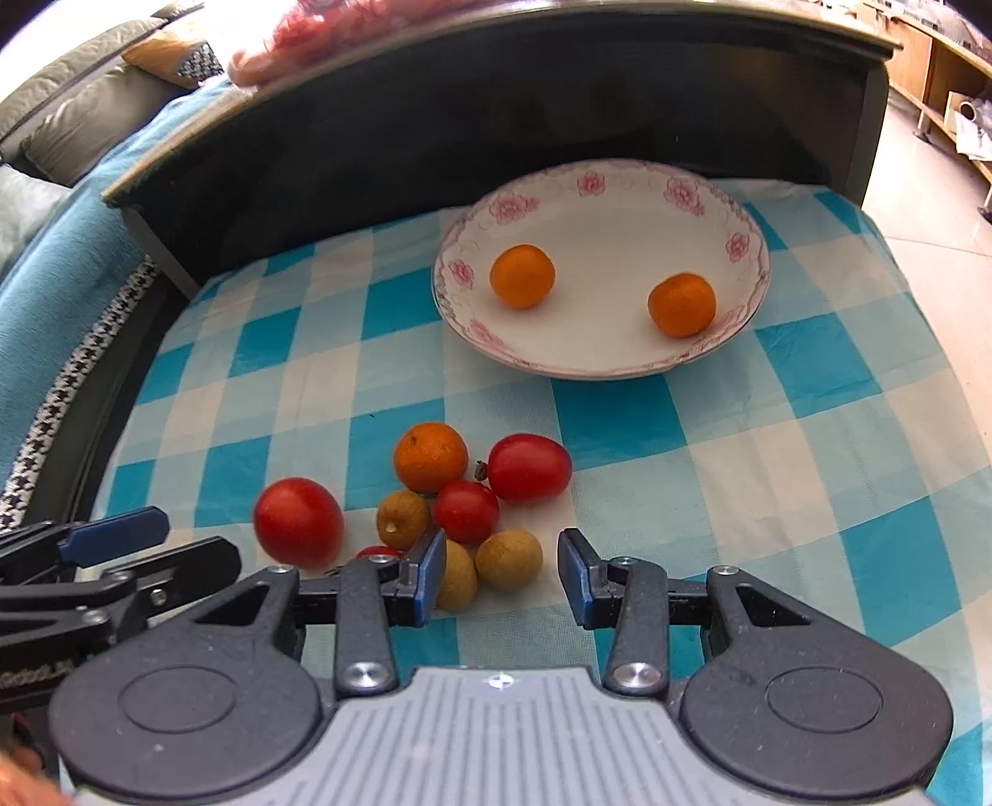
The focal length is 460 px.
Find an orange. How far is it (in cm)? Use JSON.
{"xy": [429, 457], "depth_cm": 19.5}
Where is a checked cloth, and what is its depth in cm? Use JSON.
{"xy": [713, 447], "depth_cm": 19.0}
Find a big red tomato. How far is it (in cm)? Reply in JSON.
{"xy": [298, 522], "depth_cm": 18.5}
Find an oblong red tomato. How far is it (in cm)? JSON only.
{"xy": [529, 467], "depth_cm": 18.6}
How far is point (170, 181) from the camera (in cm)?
27.4
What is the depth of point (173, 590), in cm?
10.9
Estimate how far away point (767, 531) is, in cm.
16.5
